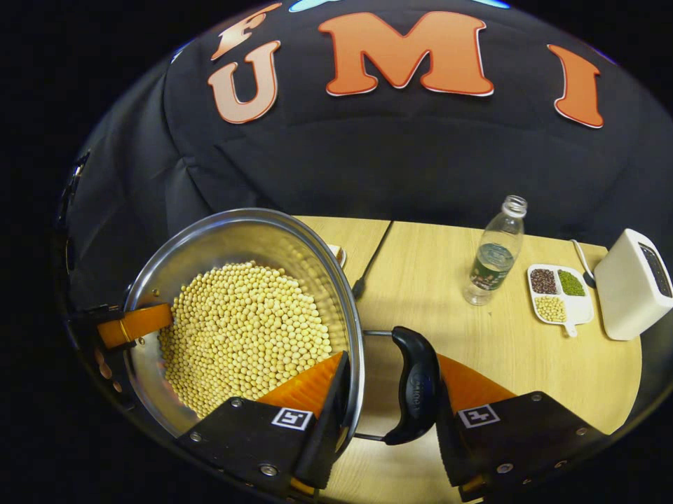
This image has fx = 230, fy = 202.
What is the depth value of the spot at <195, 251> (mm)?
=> 215
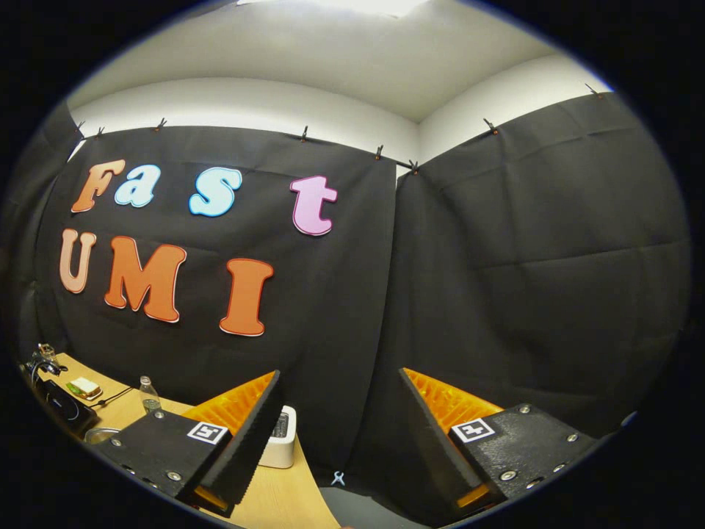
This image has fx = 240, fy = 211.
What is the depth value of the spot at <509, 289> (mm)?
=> 529
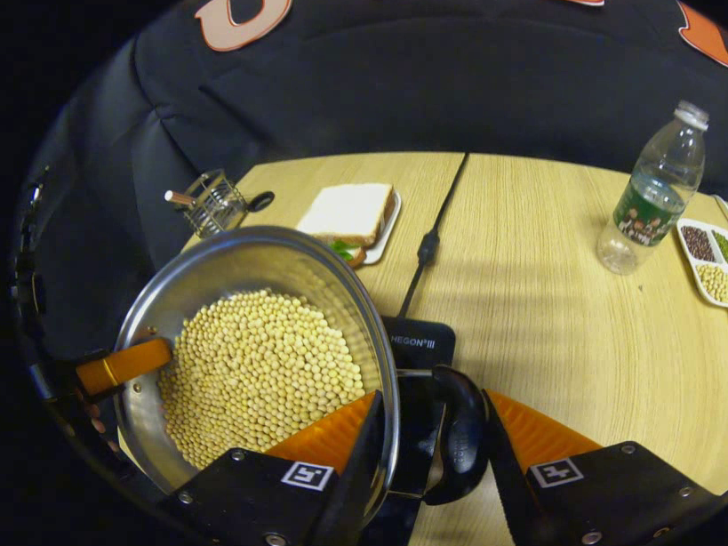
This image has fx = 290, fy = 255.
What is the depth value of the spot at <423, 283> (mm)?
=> 343
